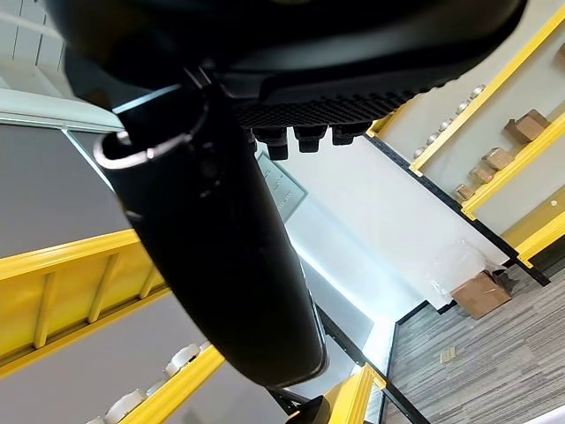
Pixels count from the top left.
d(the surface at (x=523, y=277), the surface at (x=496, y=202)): 0.50 metres
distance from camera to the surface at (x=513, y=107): 1.60 metres
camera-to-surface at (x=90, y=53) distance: 0.04 metres
